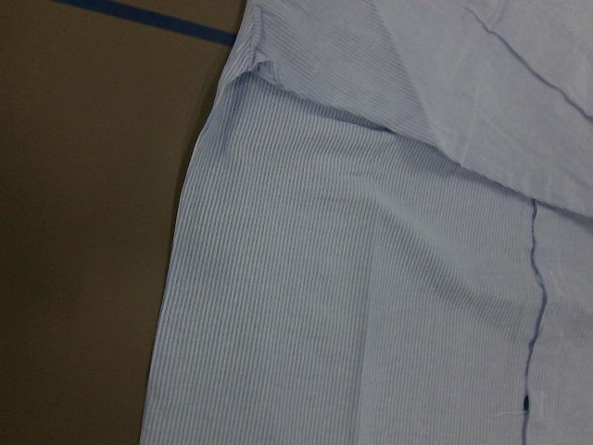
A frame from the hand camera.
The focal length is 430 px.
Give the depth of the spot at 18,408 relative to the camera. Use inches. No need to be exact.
9 inches.
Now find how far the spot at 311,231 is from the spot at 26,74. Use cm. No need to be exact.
19 centimetres.
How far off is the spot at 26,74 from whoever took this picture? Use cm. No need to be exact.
25 centimetres.
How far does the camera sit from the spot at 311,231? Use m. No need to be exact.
0.28 metres.
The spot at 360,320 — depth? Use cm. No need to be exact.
28 centimetres.
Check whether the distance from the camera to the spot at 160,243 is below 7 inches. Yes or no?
No.
